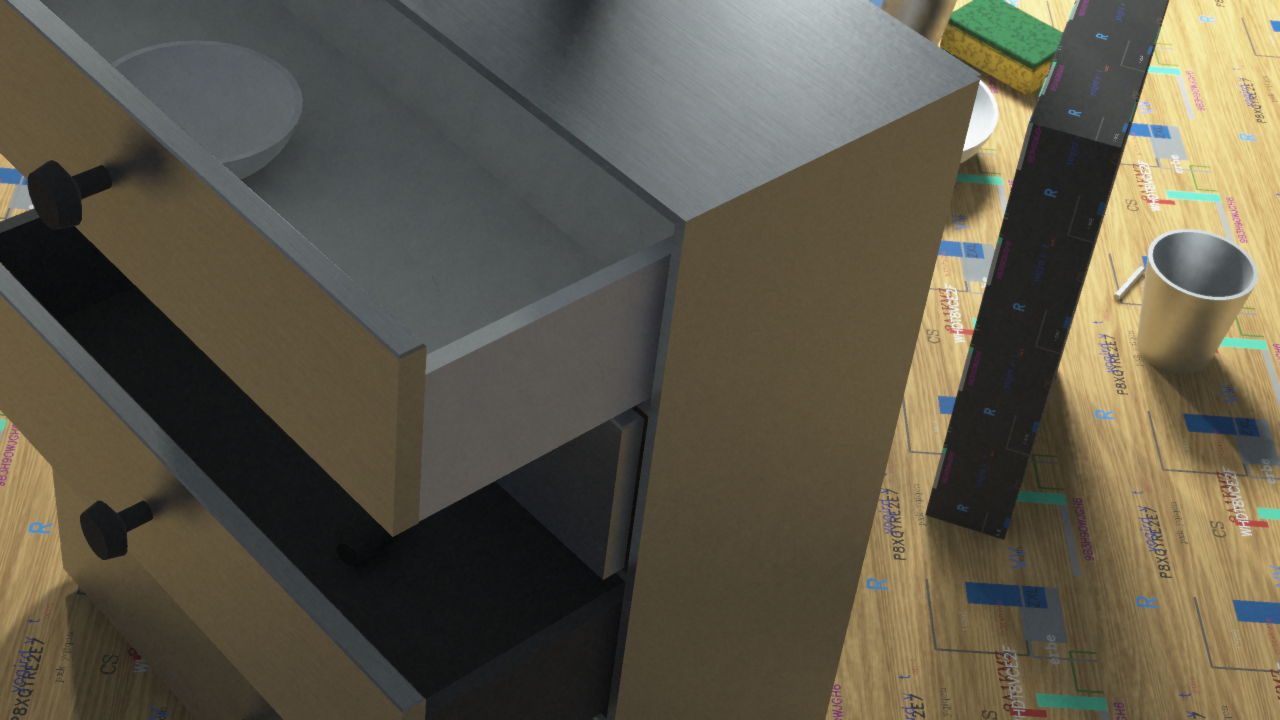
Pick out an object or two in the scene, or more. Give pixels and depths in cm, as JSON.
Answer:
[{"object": "cup", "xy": [1184, 316], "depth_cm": 151.4}, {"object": "sponge", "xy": [1002, 42], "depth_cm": 179.2}]

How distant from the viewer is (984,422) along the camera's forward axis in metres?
1.36

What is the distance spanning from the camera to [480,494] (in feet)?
3.67

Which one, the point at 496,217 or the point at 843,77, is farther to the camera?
the point at 496,217

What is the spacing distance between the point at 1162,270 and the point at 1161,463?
15.3cm

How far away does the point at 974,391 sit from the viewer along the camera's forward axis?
135.1cm

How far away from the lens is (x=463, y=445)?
0.82 meters

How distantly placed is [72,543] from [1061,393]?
670mm

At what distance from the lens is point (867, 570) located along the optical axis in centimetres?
138.8

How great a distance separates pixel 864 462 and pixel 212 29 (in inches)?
14.52

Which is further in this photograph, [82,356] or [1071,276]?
[1071,276]

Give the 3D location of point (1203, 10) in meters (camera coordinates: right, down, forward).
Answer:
(0.486, -0.302, 1.920)

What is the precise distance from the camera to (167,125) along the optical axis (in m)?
0.85

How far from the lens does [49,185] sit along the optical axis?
86.7 cm

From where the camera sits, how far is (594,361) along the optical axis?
0.85m

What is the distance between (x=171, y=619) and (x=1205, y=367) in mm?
755

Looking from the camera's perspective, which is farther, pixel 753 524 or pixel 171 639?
pixel 171 639

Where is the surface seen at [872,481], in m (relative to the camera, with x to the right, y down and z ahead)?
(0.111, 0.058, 1.059)
